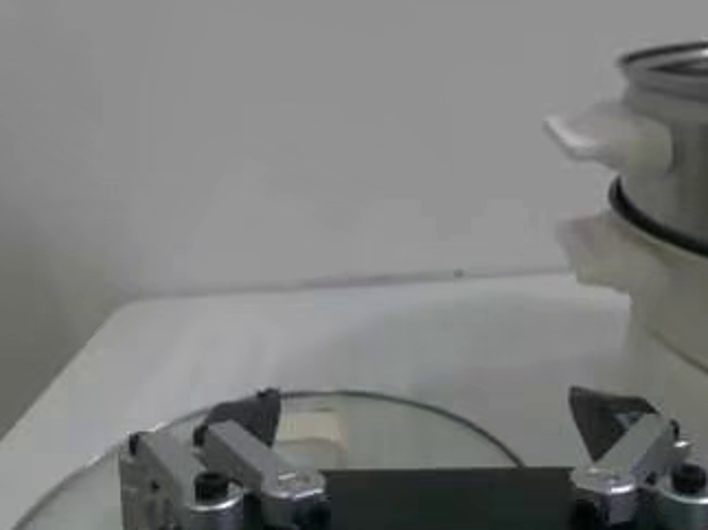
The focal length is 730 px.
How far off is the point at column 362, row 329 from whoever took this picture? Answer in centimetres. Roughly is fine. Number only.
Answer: 62
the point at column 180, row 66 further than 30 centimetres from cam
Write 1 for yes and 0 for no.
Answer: 1
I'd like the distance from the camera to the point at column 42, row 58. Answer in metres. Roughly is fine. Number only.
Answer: 0.66
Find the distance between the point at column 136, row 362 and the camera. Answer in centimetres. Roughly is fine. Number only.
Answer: 60
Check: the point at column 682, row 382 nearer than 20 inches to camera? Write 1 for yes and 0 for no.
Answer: 1
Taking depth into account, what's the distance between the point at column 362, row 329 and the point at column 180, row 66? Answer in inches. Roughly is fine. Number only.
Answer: 11
